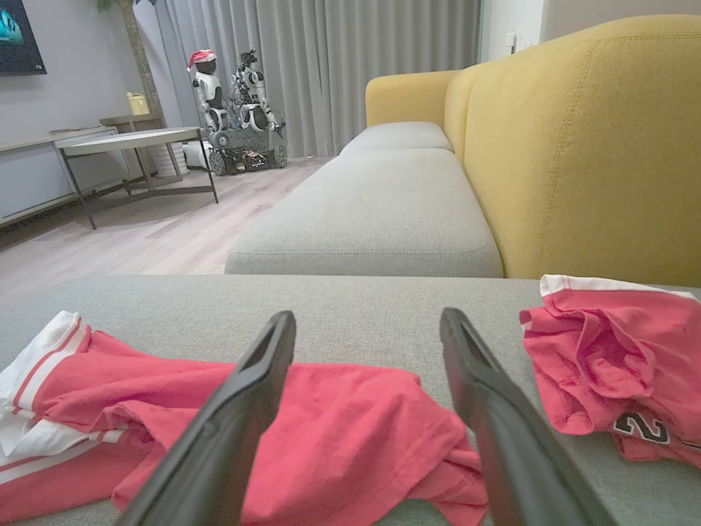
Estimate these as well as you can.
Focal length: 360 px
> Could you estimate how far the spot at pixel <610, 349> is from the camera?
[A] 35.0cm [B] 23.4cm
B
> How far is the spot at pixel <278, 437> from where the picture was taken?
[A] 3.4cm [B] 22.5cm [C] 11.9cm [D] 6.3cm
B
> From the camera, how far is the garment at <303, 417>?
[A] 23.1cm [B] 14.1cm
A
> how far away is the garment at <303, 417> from the spot at pixel <18, 445>
[A] 19.5cm [B] 35.3cm [C] 64.1cm [D] 116.3cm
A
> What's the distance to the spot at pixel <161, 85> from the camera position?
[A] 753.2cm [B] 1079.3cm [C] 525.7cm [D] 366.9cm
D
> Camera distance of the spot at pixel <693, 166>?
[A] 47.4cm [B] 22.8cm
A
